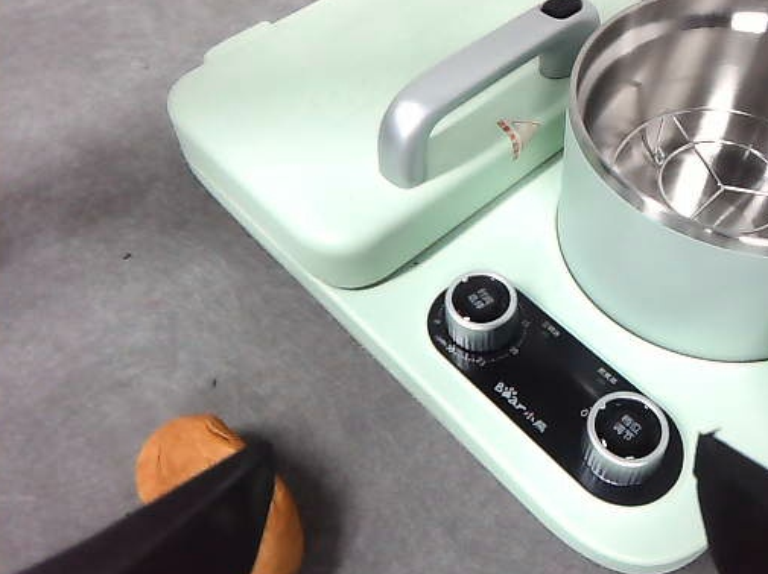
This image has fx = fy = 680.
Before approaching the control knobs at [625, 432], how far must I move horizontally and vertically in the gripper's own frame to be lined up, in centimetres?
5.7 cm to the right; 8.0 cm down.
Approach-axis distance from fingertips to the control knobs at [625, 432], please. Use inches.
5.3 in.
